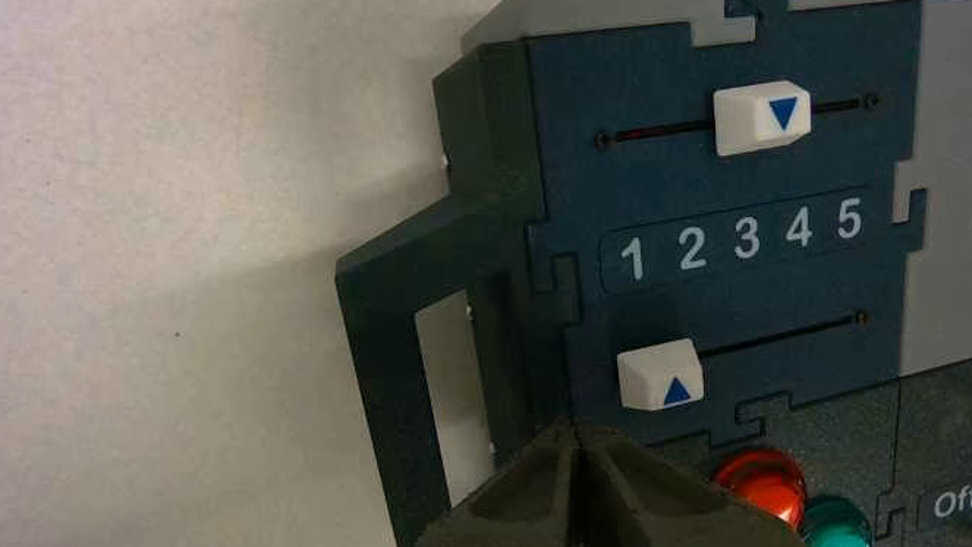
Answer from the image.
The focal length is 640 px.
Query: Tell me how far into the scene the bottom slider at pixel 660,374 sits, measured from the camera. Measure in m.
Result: around 0.144 metres
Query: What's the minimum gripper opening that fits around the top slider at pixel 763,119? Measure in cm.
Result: around 1.4 centimetres
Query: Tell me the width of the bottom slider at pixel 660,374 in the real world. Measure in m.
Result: around 0.020 metres
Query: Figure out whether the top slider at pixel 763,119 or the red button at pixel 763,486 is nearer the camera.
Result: the top slider
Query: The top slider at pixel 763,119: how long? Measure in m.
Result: around 0.020 metres
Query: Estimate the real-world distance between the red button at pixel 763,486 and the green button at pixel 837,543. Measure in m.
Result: around 0.035 metres
